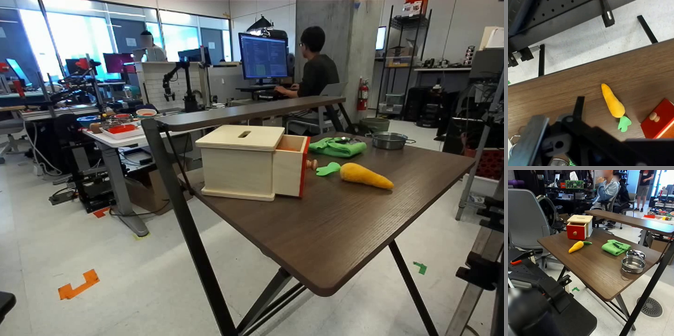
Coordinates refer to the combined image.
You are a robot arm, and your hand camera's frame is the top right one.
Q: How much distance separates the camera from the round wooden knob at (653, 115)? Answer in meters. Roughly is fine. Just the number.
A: 0.47
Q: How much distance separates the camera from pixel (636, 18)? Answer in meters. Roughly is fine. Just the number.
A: 1.06
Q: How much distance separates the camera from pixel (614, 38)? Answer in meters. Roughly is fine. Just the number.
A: 1.10
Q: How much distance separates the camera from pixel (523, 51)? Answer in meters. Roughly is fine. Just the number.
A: 0.49
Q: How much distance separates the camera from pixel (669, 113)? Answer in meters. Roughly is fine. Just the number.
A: 0.43
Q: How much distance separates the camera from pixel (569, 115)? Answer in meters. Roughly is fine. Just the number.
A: 0.12
